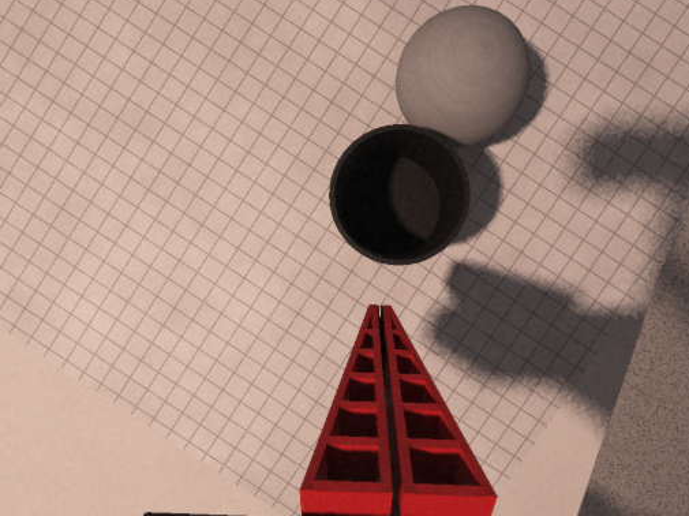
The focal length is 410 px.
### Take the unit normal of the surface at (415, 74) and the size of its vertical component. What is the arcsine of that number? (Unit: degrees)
37 deg

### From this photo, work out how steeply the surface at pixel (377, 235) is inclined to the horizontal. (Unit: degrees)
0 deg

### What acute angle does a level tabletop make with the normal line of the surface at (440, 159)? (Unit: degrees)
0 deg

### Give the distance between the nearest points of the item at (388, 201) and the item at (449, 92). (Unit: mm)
4 mm

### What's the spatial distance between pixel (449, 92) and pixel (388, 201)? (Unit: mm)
76 mm

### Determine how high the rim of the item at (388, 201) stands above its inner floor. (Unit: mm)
55 mm

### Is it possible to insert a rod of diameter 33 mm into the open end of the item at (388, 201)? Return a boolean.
true

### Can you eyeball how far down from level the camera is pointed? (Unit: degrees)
87 deg

